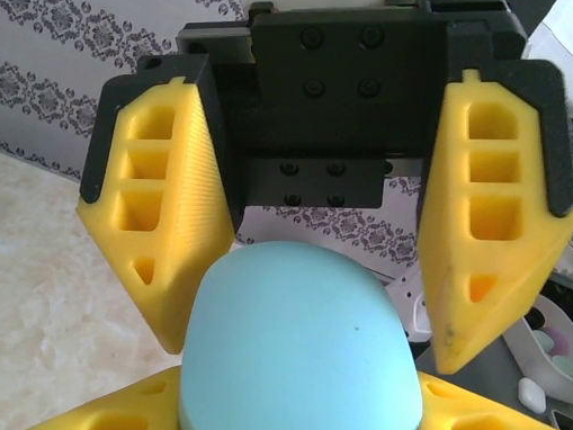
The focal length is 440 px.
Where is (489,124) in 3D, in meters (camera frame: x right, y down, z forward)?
(0.048, -0.021, 0.104)

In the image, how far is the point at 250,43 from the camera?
134 millimetres

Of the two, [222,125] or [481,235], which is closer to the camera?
[481,235]

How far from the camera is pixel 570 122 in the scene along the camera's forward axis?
9.7cm

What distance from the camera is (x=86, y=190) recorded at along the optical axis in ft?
0.350

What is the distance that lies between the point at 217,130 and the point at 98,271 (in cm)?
48.8

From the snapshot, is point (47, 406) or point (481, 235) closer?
point (481, 235)

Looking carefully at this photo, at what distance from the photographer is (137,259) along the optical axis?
9.8cm

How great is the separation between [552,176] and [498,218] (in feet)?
0.045

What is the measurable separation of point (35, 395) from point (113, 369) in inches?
2.96

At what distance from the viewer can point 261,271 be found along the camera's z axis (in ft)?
0.284

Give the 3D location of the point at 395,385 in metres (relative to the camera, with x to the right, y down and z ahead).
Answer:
(0.018, 0.027, 0.070)

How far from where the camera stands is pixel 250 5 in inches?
5.11

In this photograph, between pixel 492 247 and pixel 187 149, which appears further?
pixel 187 149

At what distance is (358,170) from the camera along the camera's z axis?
0.500 ft

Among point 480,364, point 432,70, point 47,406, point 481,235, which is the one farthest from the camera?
point 480,364

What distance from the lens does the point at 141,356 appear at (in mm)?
485

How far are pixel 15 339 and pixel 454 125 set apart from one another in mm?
484

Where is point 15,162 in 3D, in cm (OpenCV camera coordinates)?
(-40.6, -7.8, 66.6)

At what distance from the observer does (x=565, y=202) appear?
0.089 meters

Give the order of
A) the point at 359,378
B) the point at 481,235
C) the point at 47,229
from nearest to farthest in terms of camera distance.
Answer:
1. the point at 359,378
2. the point at 481,235
3. the point at 47,229

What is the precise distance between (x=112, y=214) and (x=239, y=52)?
0.065 m

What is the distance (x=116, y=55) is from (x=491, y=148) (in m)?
0.684
